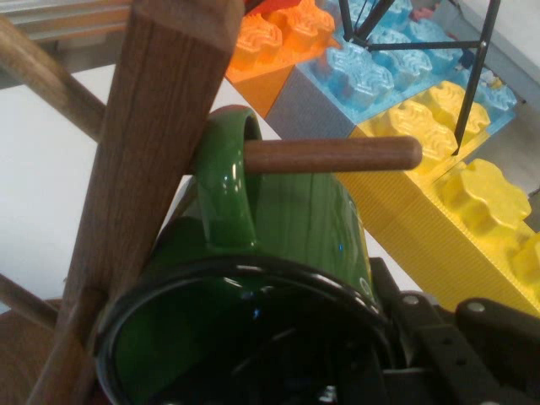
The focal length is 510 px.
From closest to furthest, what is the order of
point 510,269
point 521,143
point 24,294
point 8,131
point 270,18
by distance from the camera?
point 24,294 → point 8,131 → point 510,269 → point 270,18 → point 521,143

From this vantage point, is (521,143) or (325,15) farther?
(521,143)

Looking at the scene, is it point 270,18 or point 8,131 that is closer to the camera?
point 8,131

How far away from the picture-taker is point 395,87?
41.00 inches

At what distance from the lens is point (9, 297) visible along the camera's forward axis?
205mm

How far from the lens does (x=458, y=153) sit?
97.3 cm

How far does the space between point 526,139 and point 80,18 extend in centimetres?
232.3

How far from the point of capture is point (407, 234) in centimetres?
90.4

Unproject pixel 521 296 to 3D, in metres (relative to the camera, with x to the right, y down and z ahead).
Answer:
(0.385, 0.146, 0.794)

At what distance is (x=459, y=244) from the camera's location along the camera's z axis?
0.839m

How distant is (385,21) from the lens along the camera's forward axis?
3.972 ft

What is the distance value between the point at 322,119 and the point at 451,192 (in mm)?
264

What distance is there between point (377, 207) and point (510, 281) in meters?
0.248

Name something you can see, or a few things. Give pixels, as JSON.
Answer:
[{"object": "wooden peg", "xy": [337, 153]}, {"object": "slanting post", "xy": [143, 169]}, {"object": "green mug", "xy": [304, 220]}]

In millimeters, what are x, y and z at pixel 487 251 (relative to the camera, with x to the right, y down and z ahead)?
(344, 80, 819)

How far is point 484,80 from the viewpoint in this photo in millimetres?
1148

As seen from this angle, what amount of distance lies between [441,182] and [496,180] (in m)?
0.089

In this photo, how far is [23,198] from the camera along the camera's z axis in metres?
0.408
